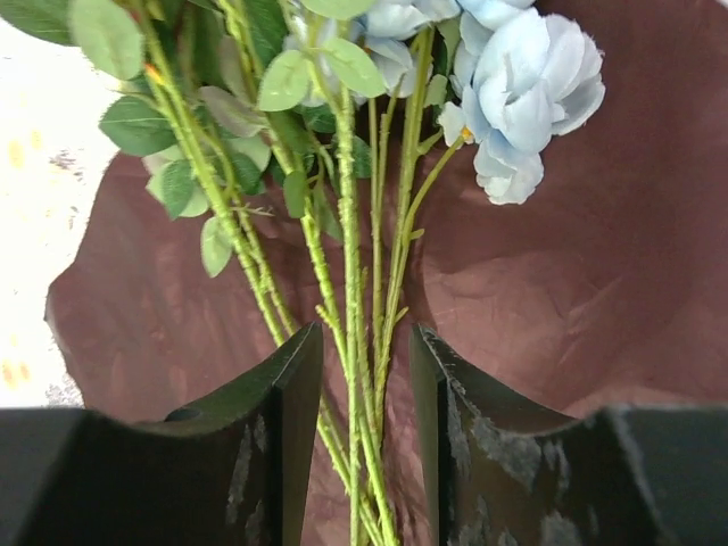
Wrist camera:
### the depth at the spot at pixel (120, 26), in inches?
Approx. 7.7 inches.

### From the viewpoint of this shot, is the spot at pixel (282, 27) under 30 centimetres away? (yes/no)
Yes.

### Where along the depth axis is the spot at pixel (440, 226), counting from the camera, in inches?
Approx. 8.8 inches.

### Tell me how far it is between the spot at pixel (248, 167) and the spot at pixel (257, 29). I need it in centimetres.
Approx. 6.7 centimetres.

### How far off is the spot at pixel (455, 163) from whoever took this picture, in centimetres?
Approx. 21.6 centimetres.

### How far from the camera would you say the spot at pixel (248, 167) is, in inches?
Approx. 9.4 inches.

